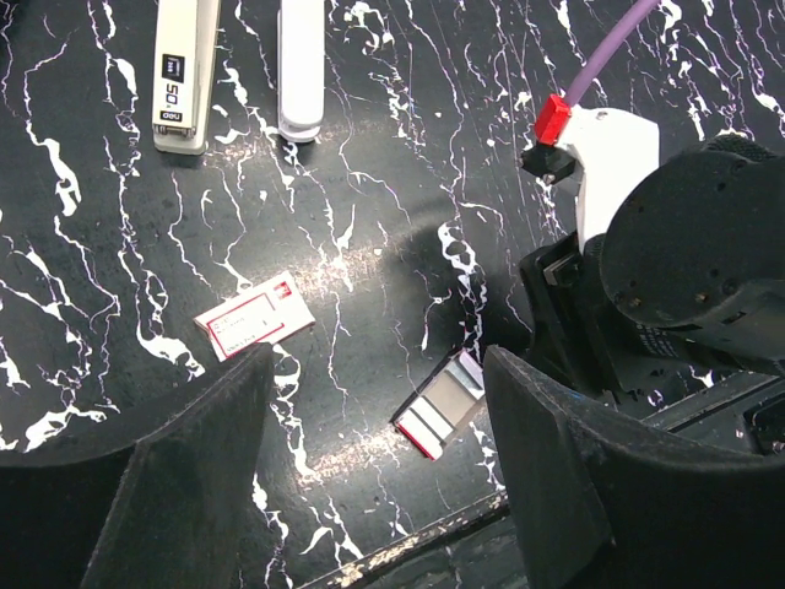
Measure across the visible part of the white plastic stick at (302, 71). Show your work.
Physical size ≈ 3.0 cm
Edges: (277, 71), (323, 71)
Size in pixels = 323 - 277 = 46 px
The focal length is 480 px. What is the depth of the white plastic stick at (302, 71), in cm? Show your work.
Distance from the camera = focal length * physical size / size in pixels = 480 * 3.0 / 46 = 31.3 cm
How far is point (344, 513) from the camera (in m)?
0.323
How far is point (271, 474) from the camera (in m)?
0.314
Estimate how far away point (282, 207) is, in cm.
34.1
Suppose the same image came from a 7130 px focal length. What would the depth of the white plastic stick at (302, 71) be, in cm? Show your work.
Distance from the camera = focal length * physical size / size in pixels = 7130 * 3.0 / 46 = 465.0 cm
